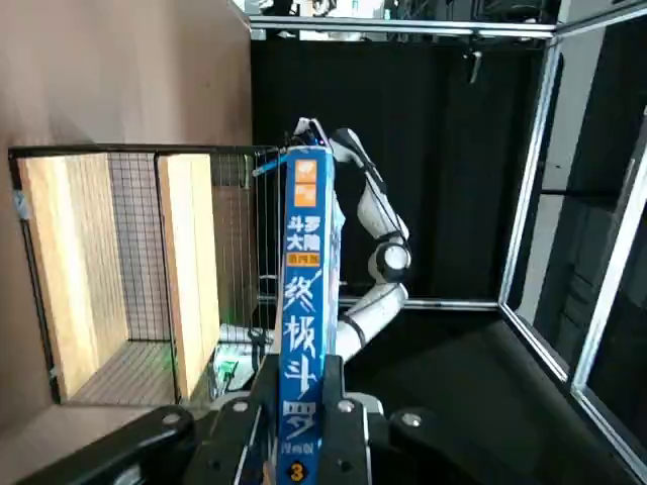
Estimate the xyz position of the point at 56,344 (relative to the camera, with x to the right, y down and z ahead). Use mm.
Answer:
(-308, 110, 444)

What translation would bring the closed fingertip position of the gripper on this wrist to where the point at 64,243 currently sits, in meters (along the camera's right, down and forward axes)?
(-0.292, -0.057, 0.292)

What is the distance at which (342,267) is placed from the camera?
1734 millimetres

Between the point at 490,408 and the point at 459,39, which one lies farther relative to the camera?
the point at 459,39

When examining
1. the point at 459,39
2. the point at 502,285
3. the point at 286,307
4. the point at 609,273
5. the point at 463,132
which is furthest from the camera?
the point at 502,285

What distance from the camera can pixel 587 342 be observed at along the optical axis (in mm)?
1166

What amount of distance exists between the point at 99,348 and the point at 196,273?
0.185m

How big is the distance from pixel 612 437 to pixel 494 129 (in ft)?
3.742

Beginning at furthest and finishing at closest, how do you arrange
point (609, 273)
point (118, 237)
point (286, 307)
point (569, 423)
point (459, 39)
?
point (459, 39) → point (569, 423) → point (609, 273) → point (118, 237) → point (286, 307)

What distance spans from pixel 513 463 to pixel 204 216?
1.135 metres

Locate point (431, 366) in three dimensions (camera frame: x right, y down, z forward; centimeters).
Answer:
(40.9, 45.7, 151.1)

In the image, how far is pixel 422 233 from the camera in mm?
1752

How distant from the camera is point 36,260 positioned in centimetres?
41.7

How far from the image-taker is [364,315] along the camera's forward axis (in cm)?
117.0

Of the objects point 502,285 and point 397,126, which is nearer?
point 397,126

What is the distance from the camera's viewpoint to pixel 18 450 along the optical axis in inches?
16.09

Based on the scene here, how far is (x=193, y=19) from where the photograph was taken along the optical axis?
2.899ft

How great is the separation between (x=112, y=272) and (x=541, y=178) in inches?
64.56

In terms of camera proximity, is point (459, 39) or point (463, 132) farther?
point (463, 132)

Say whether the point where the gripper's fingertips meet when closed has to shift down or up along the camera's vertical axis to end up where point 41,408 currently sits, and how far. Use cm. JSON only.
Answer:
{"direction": "down", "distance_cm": 13.1}

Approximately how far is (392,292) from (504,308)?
0.858 m

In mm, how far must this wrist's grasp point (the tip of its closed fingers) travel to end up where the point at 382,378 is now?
1377

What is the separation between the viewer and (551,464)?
1.104m

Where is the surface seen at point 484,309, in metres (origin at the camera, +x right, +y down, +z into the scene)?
(0.753, 0.291, 1.848)

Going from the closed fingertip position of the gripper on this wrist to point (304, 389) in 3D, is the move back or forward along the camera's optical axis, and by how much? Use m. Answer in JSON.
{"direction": "back", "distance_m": 0.028}

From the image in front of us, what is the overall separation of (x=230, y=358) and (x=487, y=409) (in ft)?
2.839

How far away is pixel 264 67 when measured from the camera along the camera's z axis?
1529 millimetres
